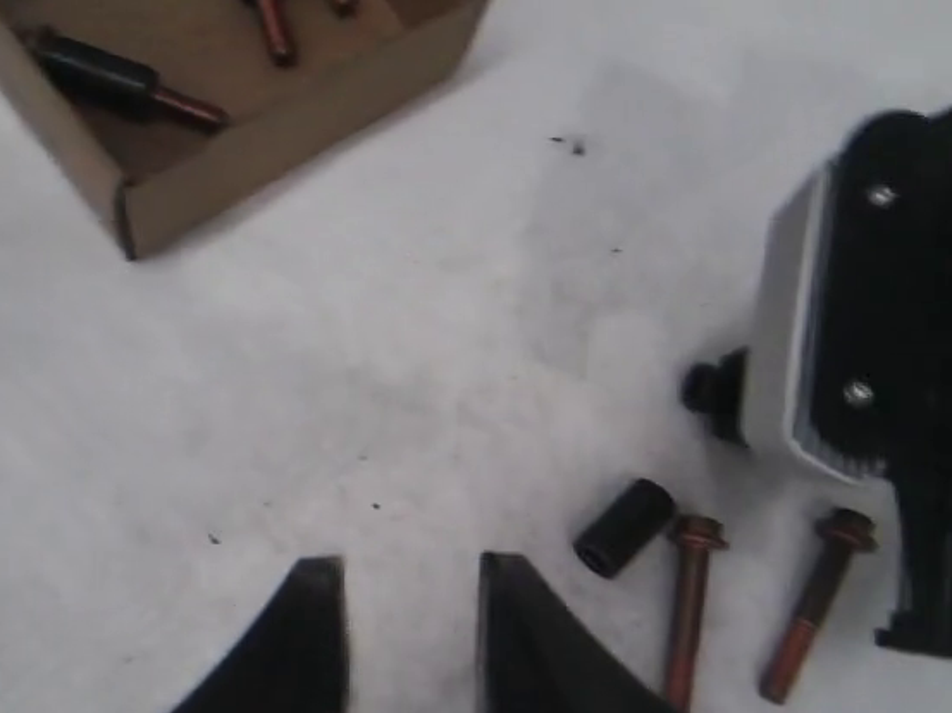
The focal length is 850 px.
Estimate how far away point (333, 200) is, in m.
0.300
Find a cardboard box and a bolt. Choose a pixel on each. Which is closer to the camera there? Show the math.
Cardboard box: pixel (154, 179), depth ≈ 24.2 cm
Bolt: pixel (846, 533), depth ≈ 30.1 cm
Comparison: 24.2 < 30.1
Answer: cardboard box
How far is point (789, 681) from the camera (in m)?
0.286
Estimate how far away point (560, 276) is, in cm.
31.8
